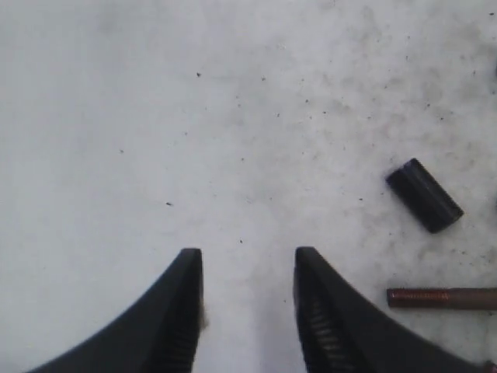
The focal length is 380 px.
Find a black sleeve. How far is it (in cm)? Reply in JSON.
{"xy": [425, 195], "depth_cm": 17.6}
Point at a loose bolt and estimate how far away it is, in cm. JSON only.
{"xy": [442, 297], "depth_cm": 17.7}
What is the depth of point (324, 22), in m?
0.211
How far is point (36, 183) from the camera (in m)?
0.225
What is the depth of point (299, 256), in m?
0.109
